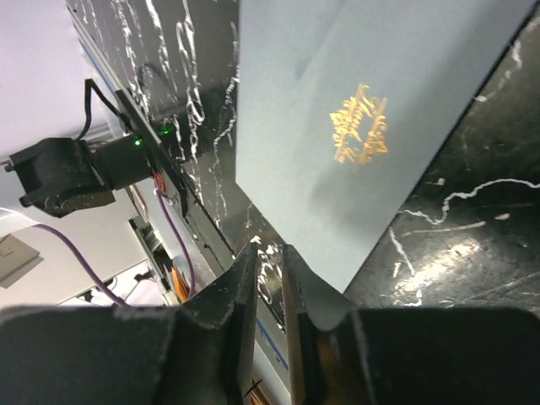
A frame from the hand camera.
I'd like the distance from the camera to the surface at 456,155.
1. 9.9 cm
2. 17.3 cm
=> 1
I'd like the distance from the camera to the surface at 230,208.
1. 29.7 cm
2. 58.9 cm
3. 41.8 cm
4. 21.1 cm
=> 1
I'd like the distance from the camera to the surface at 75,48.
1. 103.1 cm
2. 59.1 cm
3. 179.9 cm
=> 2
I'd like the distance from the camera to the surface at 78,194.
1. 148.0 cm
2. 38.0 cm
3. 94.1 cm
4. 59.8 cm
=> 2
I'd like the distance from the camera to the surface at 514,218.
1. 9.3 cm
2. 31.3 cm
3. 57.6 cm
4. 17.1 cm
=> 1
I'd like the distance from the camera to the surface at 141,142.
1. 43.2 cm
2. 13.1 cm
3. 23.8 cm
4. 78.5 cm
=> 1
